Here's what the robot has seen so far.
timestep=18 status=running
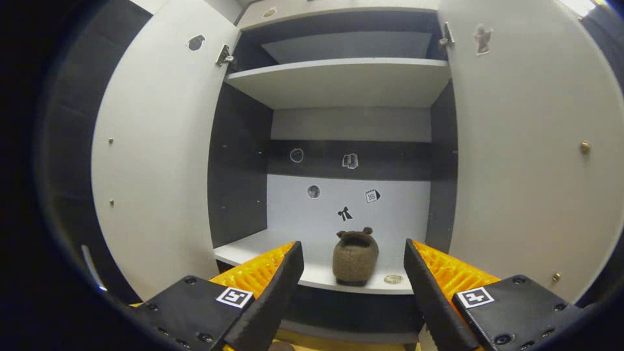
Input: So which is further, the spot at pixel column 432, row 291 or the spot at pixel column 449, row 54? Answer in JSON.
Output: {"estimate": "spot at pixel column 449, row 54"}
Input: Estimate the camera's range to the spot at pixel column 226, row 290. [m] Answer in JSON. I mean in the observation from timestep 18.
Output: {"estimate_m": 0.079}
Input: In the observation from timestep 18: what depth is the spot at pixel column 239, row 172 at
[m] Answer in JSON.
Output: {"estimate_m": 0.562}
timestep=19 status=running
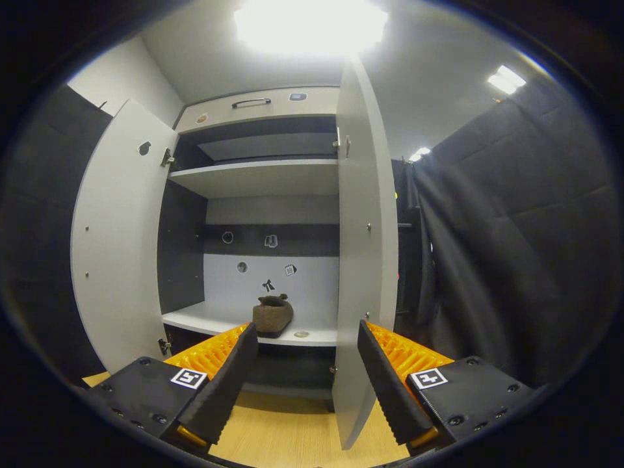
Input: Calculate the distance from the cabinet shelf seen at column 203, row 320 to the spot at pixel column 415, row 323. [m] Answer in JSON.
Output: {"estimate_m": 1.109}
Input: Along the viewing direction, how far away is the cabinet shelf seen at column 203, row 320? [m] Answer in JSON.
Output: {"estimate_m": 0.485}
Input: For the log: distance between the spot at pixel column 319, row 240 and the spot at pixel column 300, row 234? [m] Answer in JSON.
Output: {"estimate_m": 0.075}
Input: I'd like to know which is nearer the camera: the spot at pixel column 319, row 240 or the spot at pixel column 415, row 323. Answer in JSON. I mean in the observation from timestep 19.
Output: {"estimate": "spot at pixel column 319, row 240"}
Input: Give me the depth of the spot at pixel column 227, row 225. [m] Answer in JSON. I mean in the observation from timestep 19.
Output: {"estimate_m": 0.770}
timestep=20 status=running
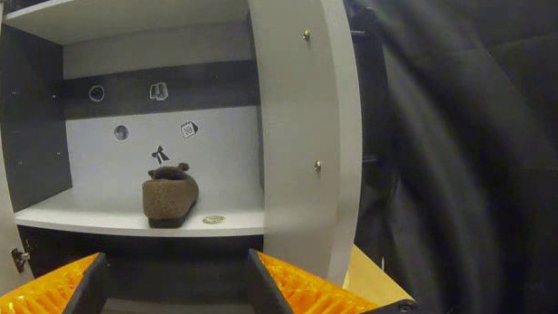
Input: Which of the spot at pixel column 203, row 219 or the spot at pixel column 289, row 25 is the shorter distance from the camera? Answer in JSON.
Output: {"estimate": "spot at pixel column 289, row 25"}
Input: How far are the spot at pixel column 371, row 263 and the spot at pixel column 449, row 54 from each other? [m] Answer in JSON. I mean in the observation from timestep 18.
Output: {"estimate_m": 0.458}
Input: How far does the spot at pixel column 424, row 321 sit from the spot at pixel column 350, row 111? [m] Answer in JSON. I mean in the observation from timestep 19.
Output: {"estimate_m": 1.251}
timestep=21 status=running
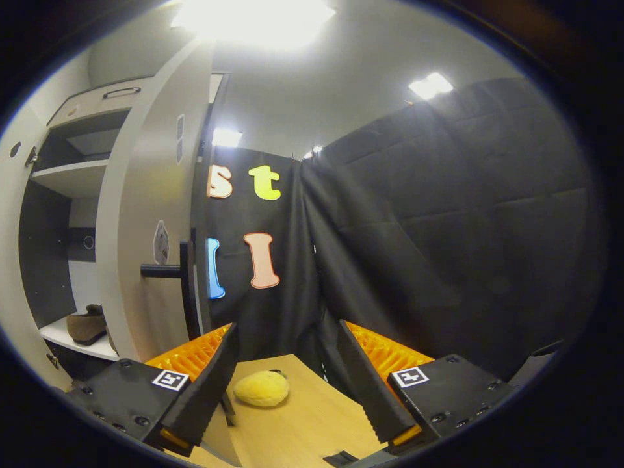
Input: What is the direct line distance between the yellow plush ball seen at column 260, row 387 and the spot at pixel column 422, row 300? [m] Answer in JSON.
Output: {"estimate_m": 0.673}
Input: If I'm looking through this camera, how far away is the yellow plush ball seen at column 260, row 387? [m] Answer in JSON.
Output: {"estimate_m": 0.498}
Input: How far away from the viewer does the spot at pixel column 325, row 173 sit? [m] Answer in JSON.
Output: {"estimate_m": 1.136}
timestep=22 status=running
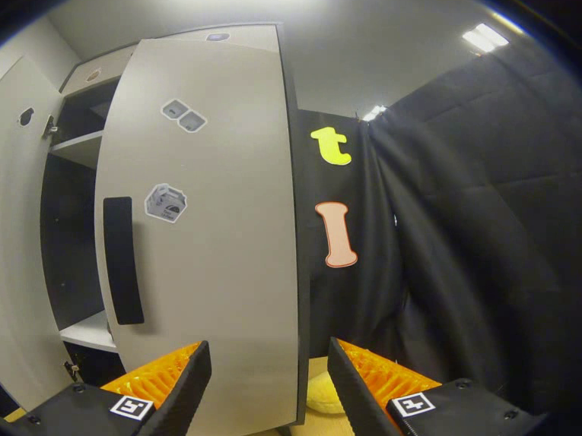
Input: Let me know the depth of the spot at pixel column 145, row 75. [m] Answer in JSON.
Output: {"estimate_m": 0.307}
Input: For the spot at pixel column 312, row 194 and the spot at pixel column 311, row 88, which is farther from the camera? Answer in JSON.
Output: {"estimate": "spot at pixel column 311, row 88"}
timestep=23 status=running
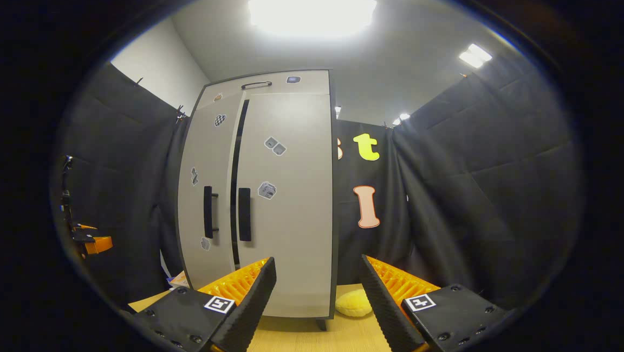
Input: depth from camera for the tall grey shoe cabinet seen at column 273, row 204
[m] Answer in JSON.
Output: {"estimate_m": 0.431}
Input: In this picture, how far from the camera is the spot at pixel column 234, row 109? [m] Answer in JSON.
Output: {"estimate_m": 0.500}
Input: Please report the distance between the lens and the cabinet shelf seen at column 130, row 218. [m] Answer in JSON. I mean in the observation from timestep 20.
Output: {"estimate_m": 0.453}
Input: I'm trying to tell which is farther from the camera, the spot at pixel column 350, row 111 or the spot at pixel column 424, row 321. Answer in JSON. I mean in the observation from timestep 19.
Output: {"estimate": "spot at pixel column 424, row 321"}
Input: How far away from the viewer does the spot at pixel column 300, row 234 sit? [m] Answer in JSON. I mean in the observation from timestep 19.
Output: {"estimate_m": 0.758}
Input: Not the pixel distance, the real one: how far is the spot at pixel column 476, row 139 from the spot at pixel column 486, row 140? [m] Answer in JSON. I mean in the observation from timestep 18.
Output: {"estimate_m": 0.028}
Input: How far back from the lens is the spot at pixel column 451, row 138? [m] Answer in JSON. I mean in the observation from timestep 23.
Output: {"estimate_m": 0.713}
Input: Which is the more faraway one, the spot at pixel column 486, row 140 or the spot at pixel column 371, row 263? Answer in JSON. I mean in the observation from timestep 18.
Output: {"estimate": "spot at pixel column 371, row 263"}
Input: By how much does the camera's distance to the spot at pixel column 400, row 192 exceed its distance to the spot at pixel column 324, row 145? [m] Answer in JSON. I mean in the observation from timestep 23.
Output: {"estimate_m": 0.657}
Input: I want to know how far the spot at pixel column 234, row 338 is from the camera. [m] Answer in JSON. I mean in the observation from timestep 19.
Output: {"estimate_m": 0.117}
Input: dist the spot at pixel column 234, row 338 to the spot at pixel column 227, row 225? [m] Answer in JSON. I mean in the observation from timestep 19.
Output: {"estimate_m": 0.720}
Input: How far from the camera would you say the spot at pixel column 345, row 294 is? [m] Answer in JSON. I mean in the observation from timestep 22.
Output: {"estimate_m": 1.061}
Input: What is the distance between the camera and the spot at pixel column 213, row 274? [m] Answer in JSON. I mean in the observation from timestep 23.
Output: {"estimate_m": 0.391}
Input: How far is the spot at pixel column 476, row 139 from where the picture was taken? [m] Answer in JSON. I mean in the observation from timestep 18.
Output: {"estimate_m": 0.202}
